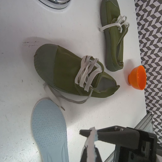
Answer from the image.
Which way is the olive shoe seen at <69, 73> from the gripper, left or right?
left
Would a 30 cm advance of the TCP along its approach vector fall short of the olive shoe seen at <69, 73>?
no
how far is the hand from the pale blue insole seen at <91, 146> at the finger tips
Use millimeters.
around 11 mm
